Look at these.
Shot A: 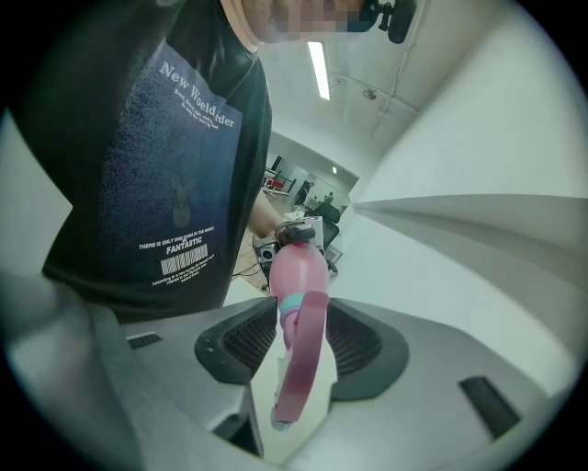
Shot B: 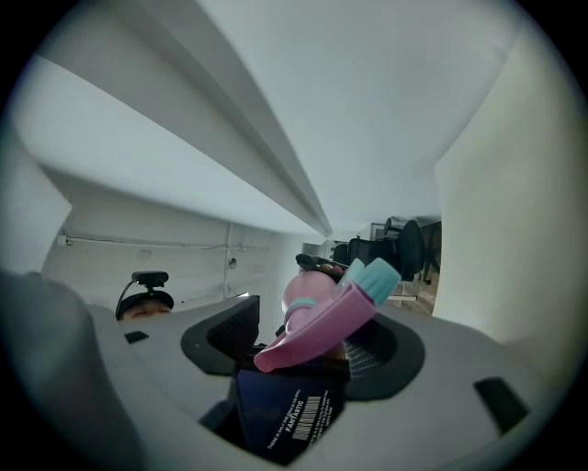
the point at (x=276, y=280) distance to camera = 3.96 metres
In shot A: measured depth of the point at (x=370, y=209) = 1.92 metres
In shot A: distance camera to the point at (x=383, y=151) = 2.88 metres
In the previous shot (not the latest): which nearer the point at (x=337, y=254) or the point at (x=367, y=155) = the point at (x=337, y=254)
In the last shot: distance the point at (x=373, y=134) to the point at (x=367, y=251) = 1.45 metres
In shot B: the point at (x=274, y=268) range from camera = 4.02 metres
